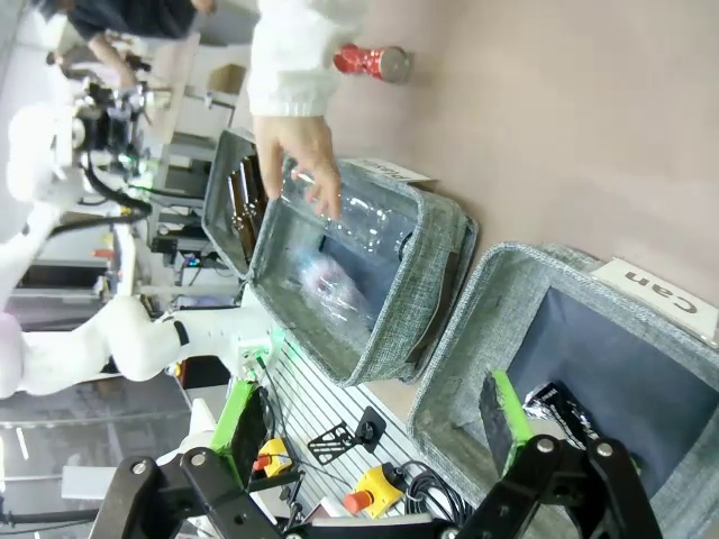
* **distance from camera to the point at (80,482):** 92.2 cm
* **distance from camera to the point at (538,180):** 37.6 cm
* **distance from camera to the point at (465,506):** 54.1 cm
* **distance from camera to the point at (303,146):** 40.9 cm
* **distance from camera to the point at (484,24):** 41.2 cm
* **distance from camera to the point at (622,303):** 24.2 cm
